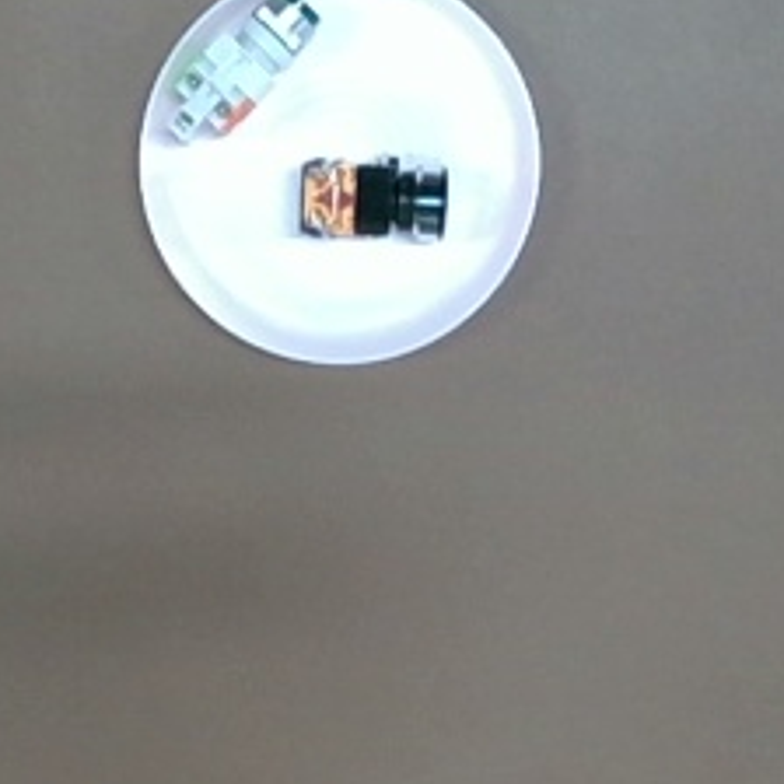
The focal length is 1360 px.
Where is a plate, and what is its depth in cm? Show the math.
Pixel: (397, 75)
Opposite edges: (138, 162), (537, 162)
Span in pixels = 537 - 138 = 399 px
Real span ≈ 18.4 cm
Distance from the camera = focal length * real span / span in pixels = 1360 * 18.4 / 399 = 62.7 cm
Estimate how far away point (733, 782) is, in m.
0.676
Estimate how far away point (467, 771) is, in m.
0.678
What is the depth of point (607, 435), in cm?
65.5
